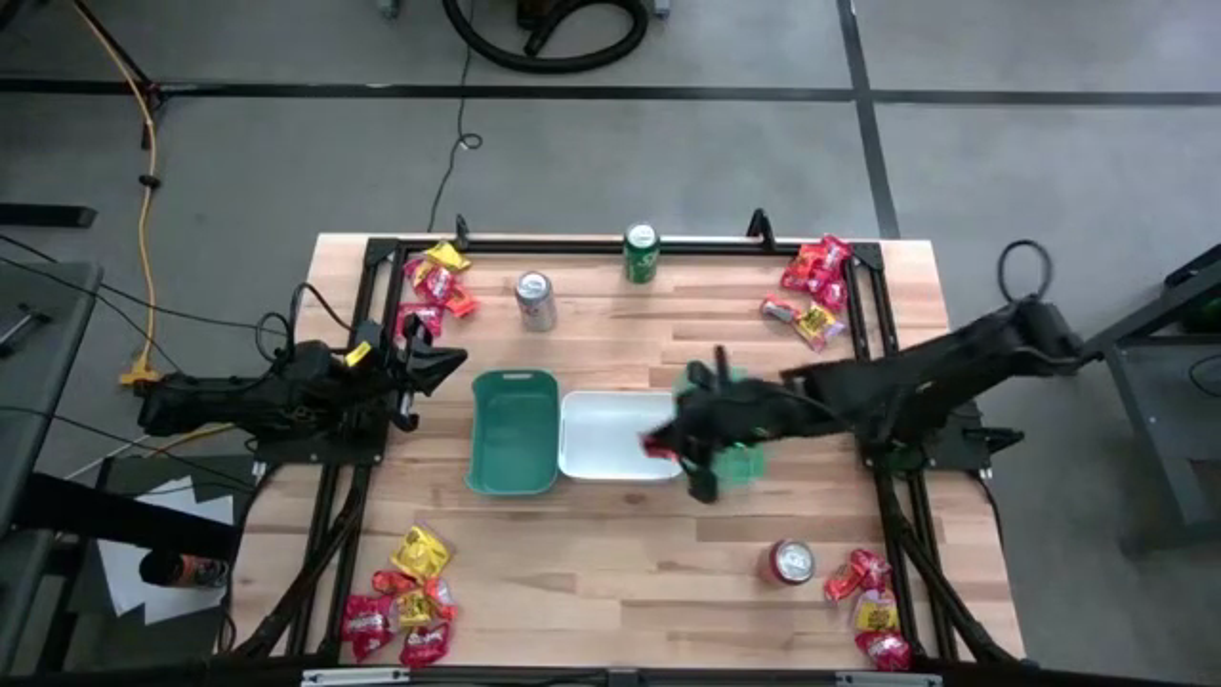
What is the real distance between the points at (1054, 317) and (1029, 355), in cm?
7.0
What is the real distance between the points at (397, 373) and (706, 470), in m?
0.425
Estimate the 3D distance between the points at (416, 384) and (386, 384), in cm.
4.6
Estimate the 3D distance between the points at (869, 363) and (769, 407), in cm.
13.9
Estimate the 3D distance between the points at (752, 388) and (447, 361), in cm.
41.2
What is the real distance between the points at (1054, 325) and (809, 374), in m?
0.273
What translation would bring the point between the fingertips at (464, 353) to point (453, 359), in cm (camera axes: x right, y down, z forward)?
-1.4, 0.8, -0.7
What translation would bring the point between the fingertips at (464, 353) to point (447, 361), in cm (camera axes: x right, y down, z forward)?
-2.1, 1.0, -0.8
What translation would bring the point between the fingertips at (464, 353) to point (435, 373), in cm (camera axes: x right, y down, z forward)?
-4.0, 2.6, 0.2
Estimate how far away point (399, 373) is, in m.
0.817
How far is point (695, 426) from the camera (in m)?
0.702
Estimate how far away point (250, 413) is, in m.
0.911
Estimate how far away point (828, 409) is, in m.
0.683
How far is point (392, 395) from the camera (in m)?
0.777
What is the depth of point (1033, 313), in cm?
68.7
